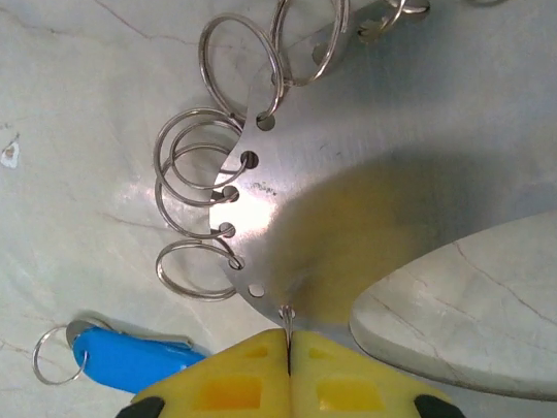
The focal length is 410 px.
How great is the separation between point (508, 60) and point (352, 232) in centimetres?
4.8

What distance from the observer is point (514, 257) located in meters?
0.092

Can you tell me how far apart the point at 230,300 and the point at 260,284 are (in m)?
0.012

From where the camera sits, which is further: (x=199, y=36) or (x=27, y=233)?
(x=27, y=233)

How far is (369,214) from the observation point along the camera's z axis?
0.094 metres

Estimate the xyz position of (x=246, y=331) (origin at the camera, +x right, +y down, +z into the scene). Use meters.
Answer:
(-0.009, 0.035, 0.116)

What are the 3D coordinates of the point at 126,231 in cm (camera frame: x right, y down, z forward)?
(-4.2, 0.6, 11.3)

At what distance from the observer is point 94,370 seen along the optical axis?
0.422 feet

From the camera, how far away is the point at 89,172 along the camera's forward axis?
10.9 cm

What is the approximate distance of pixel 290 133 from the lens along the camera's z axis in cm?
9.2

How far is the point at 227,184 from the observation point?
3.93 inches

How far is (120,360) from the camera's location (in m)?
0.125

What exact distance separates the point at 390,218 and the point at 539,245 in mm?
33

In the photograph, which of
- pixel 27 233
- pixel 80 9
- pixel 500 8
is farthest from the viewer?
pixel 27 233

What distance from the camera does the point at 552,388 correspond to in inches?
3.95

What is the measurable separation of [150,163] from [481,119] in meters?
0.078

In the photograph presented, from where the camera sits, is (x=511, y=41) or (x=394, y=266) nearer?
(x=511, y=41)

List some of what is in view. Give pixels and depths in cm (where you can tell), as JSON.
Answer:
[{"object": "keys", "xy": [127, 359], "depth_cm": 12.4}, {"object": "keyring", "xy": [251, 161]}]
